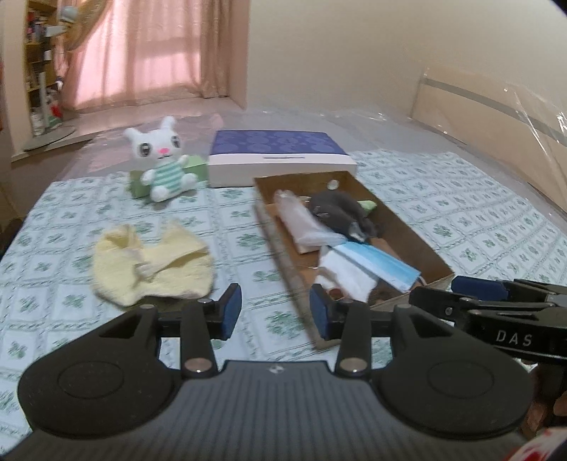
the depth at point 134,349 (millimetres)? About 60 mm.
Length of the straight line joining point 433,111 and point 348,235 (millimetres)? About 1620 mm.
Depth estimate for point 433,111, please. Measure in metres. About 1.448 m.
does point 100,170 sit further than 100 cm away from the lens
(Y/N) N.
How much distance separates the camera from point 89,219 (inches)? About 18.1 in.
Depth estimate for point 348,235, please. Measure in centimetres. About 41.0 cm.
